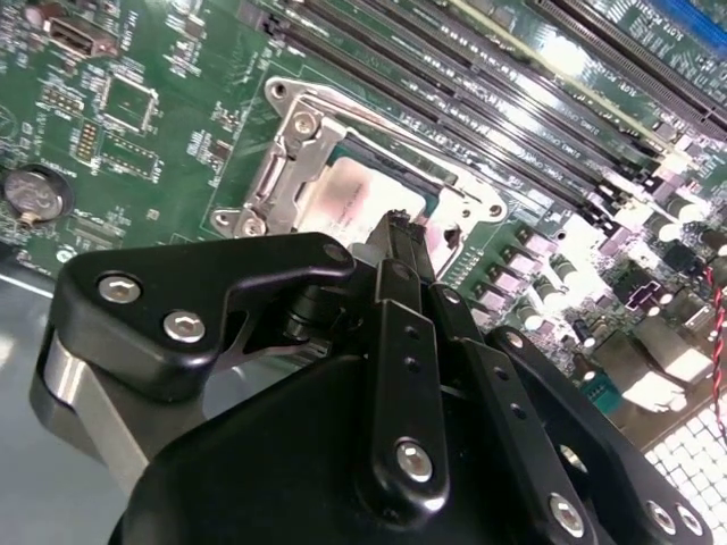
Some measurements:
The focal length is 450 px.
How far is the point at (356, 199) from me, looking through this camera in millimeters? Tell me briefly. It's roughly 168 mm from the lens.
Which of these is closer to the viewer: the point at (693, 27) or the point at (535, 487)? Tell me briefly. The nearer one is the point at (535, 487).
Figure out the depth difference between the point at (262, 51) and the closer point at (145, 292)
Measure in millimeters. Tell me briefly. By about 75 mm.
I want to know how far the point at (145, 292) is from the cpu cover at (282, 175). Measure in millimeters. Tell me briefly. Approximately 99 mm.
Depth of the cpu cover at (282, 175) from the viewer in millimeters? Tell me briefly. The depth is 165 mm.
